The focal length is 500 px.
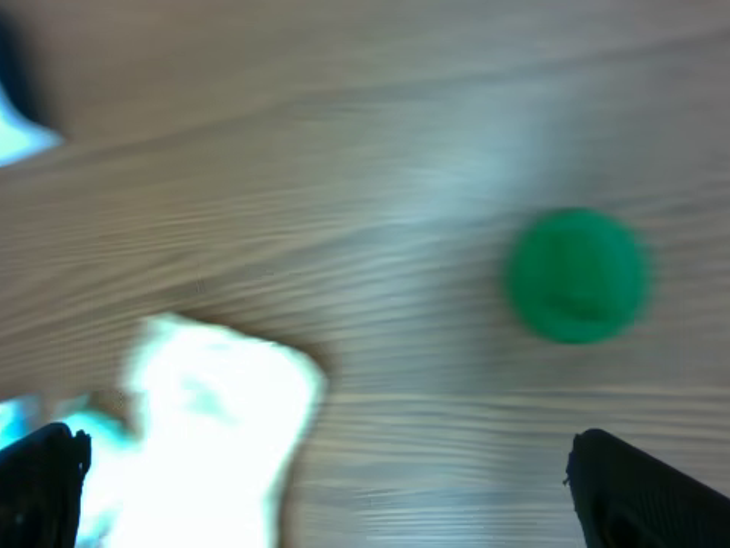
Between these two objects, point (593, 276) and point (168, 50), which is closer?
point (593, 276)

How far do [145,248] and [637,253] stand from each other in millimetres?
346

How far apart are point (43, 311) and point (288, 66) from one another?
296 millimetres

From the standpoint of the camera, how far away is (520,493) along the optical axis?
33.8 centimetres

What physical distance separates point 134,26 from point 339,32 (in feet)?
0.532

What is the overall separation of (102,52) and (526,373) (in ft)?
1.282

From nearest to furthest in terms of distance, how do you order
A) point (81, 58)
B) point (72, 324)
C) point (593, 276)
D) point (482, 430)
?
1. point (593, 276)
2. point (482, 430)
3. point (81, 58)
4. point (72, 324)

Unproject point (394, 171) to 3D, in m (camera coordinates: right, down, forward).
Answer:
(0.019, -0.068, 0.331)

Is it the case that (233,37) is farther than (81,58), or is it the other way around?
(81,58)

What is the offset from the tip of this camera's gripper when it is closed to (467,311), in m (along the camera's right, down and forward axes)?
(0.073, -0.010, 0.236)

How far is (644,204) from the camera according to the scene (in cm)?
30.1

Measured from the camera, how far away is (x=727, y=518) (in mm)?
64

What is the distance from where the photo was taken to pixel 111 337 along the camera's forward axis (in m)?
0.398

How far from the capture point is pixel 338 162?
33.8 centimetres

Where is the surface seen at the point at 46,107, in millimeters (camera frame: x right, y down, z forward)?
(-260, -136, 385)

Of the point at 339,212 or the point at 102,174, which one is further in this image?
the point at 102,174

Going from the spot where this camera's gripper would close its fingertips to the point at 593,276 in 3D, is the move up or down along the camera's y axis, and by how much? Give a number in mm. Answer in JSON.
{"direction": "up", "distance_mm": 33}

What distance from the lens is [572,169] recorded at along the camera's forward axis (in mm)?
307

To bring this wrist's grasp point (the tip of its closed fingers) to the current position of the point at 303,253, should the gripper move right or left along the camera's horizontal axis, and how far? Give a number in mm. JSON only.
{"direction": "left", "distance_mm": 39}

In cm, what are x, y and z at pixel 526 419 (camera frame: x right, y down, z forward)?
(10.6, 9.6, 33.1)

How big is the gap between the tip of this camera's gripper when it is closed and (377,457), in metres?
0.281

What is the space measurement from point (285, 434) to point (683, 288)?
273mm

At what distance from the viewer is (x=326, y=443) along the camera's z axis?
1.199 feet

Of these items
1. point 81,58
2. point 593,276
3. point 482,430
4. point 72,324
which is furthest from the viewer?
point 72,324

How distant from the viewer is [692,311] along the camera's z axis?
0.991ft

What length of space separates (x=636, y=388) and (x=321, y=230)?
0.226 m

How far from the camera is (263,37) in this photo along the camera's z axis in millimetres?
339
